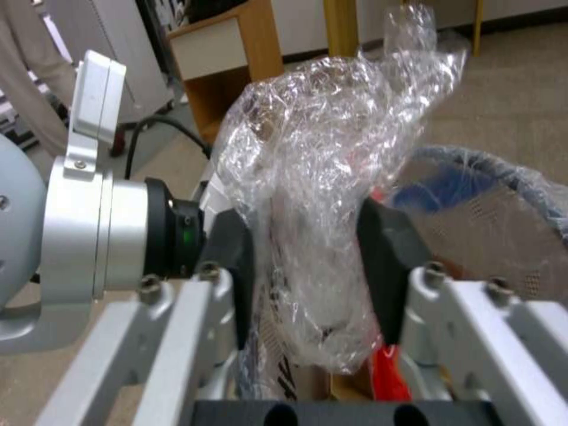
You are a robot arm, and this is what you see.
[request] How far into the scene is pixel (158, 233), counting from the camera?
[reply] 0.206 m
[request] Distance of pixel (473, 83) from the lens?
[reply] 1.214 m
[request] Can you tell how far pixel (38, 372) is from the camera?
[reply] 0.781 m
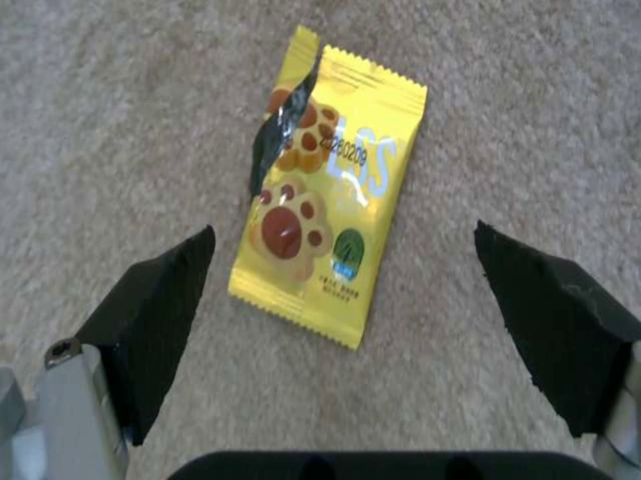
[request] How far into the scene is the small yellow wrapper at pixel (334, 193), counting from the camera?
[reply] 0.124 m
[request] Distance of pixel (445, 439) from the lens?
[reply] 0.132 m
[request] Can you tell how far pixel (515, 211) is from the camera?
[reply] 0.125 m
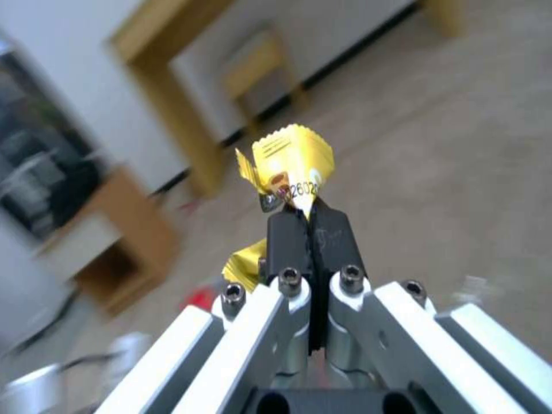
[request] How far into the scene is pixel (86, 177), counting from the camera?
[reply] 1.320 m
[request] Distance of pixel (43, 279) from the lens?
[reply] 2.068 m
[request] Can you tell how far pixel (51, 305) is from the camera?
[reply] 2.060 m
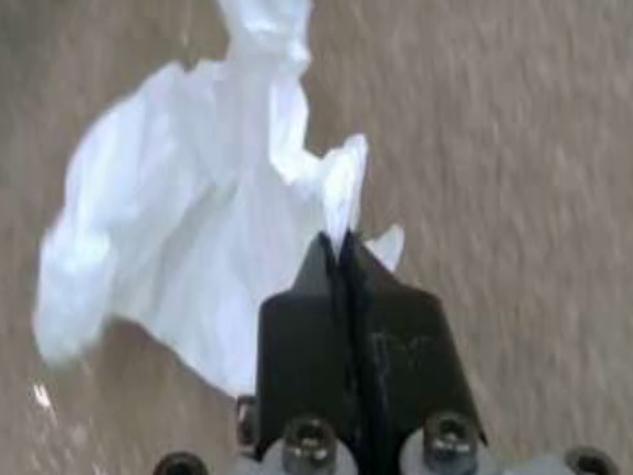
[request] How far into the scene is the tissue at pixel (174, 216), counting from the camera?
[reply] 0.171 m
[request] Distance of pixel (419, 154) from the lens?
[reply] 0.177 m
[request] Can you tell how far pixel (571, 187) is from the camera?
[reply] 0.161 m
